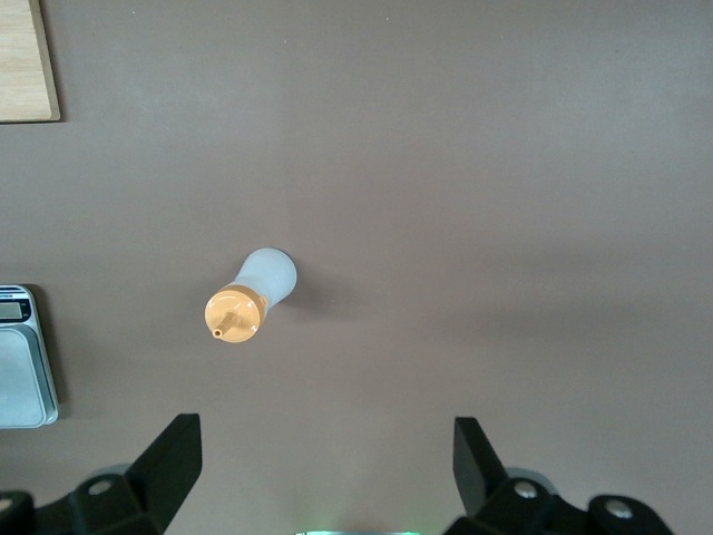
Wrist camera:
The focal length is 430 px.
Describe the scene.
A plain grey surface is seen from above, with a squeeze bottle with an orange cap near the middle. A digital scale and the corner of a light wooden board are at the left edge. The black gripper fingers show at the bottom.

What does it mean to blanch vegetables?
Boil briefly, then cool in ice water

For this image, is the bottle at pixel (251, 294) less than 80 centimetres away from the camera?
Yes.

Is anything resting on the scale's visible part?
No, it looks empty.

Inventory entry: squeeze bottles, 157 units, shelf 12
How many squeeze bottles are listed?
157 units

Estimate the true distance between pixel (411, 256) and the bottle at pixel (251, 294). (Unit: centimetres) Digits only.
22.3

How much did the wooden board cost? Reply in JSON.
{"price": null, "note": "can't tell from the photo"}

